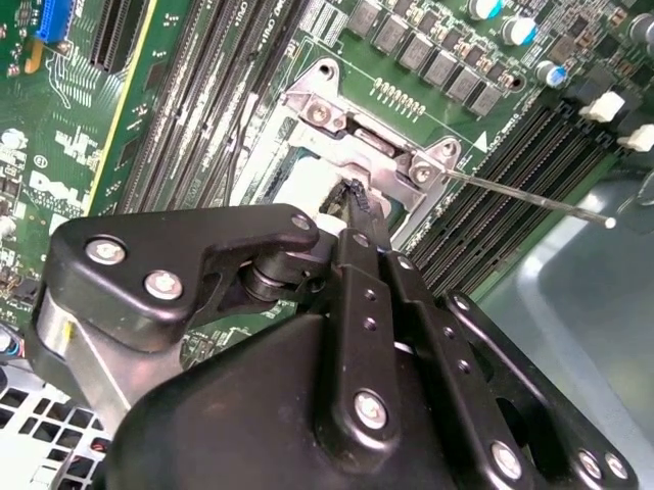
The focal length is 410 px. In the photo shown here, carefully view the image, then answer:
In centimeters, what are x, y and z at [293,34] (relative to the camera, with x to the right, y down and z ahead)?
(-1.1, -7.2, 13.9)

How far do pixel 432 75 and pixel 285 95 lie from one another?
0.053 m

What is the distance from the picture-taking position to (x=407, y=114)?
0.506 feet

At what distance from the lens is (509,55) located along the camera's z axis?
0.143m

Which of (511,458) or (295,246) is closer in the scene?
(511,458)

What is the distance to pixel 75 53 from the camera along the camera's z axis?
0.143 meters

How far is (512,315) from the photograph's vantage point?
181mm

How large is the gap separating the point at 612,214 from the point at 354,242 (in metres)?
0.118

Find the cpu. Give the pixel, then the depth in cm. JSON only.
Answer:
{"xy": [291, 194], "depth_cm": 16.4}

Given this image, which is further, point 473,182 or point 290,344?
point 473,182

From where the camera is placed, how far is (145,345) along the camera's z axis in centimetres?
6.9

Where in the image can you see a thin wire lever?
(531,199)

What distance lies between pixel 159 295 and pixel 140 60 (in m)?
0.082

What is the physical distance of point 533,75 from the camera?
0.146 meters

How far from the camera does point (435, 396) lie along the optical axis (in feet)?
0.263

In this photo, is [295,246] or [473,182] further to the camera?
[473,182]

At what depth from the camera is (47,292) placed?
0.234 ft

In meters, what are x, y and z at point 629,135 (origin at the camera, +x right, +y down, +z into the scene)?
(0.106, -0.037, 0.139)

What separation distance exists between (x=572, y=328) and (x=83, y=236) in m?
0.165
